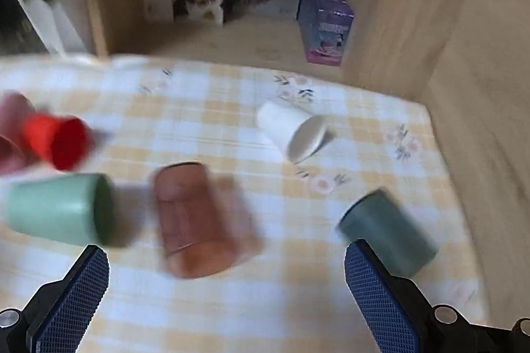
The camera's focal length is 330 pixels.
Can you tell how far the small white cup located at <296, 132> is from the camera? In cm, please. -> I'd say 36.2 cm.
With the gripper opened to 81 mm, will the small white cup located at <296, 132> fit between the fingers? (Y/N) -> Y
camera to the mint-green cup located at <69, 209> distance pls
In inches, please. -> About 10.5 in.
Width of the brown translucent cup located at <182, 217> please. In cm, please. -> About 5.3 cm, judging by the image.
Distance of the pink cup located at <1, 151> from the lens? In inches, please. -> Close to 14.3 in.
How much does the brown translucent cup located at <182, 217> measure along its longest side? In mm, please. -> About 109 mm, I think.
